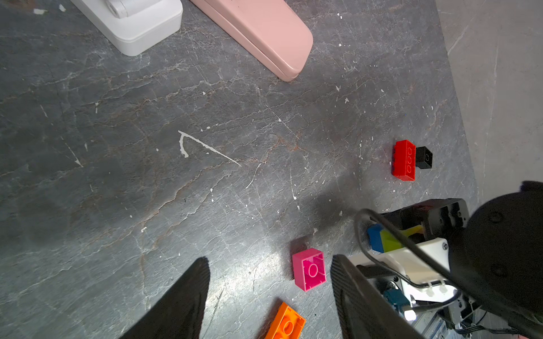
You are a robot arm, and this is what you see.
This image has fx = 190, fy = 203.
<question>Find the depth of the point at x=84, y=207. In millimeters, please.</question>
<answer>143 millimeters or so.</answer>
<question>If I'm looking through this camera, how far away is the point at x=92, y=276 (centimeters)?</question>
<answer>Somewhere near 14.1 centimeters.</answer>
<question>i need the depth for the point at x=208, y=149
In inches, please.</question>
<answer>7.5 inches.</answer>
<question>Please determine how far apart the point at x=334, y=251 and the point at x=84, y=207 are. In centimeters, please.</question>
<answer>Estimated: 26.6 centimeters.</answer>
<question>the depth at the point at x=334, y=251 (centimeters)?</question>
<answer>Depth: 25.7 centimeters.</answer>
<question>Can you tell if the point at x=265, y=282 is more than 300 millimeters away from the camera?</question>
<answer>nope</answer>
